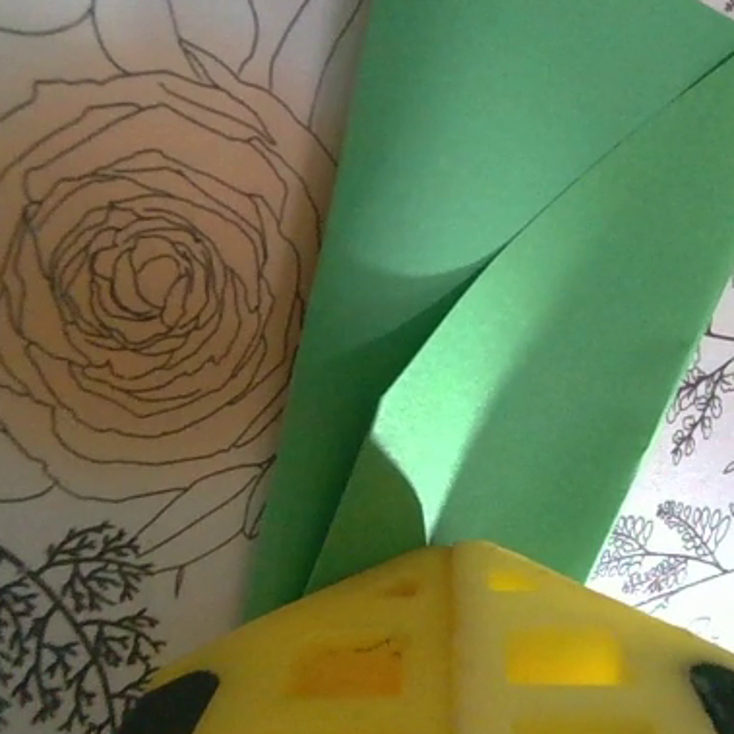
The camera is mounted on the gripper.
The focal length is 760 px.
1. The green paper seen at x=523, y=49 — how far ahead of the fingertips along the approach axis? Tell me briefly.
About 2.4 cm.
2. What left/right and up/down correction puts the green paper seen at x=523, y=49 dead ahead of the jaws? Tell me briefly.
Shift 0.8 cm to the right and 6.0 cm up.
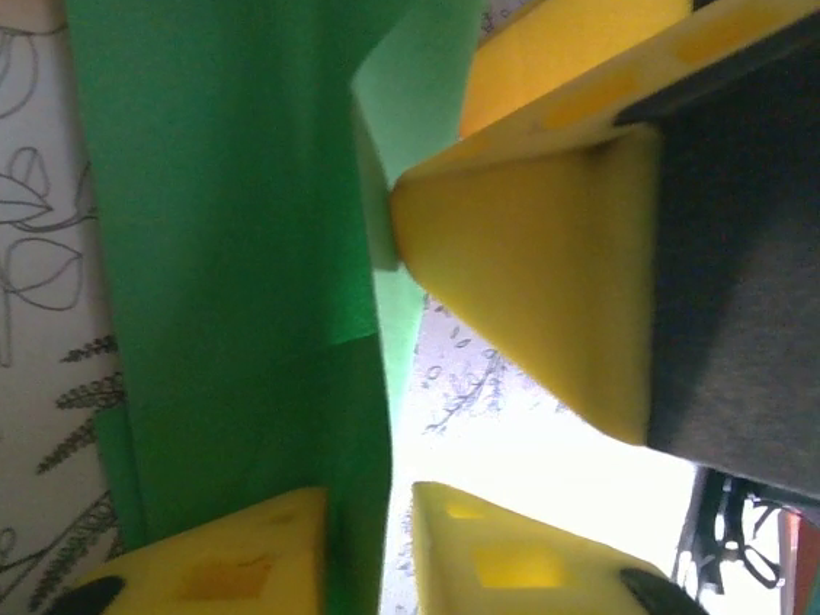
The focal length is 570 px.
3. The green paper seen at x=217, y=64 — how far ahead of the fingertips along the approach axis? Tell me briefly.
About 2.2 cm.
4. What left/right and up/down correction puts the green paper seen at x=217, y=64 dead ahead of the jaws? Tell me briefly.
Shift 2.3 cm to the left and 6.7 cm up.
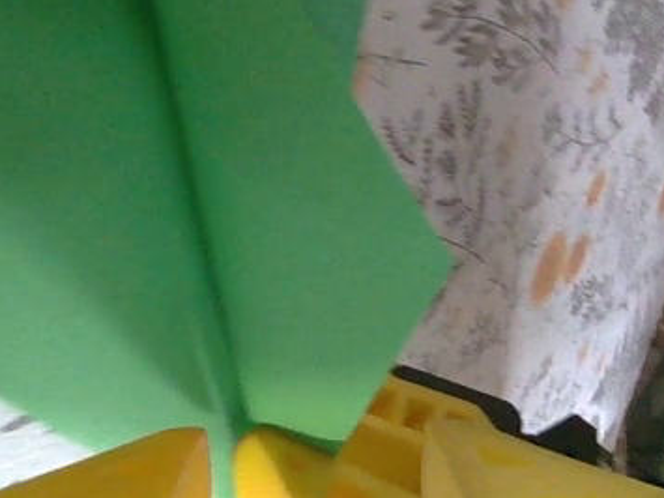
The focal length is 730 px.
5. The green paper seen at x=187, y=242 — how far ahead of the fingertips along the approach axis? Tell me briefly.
About 6.1 cm.
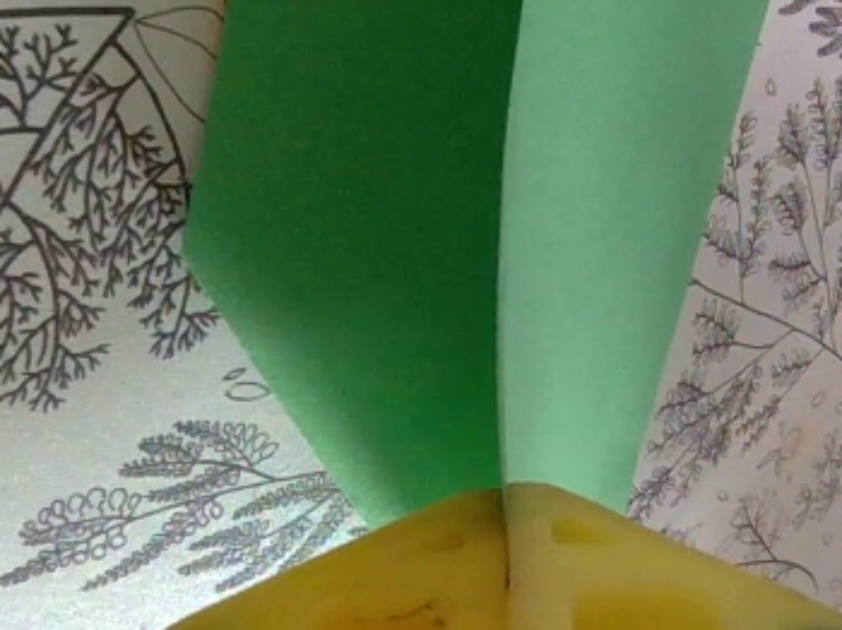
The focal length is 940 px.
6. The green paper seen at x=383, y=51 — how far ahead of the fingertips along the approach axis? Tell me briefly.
About 1.9 cm.
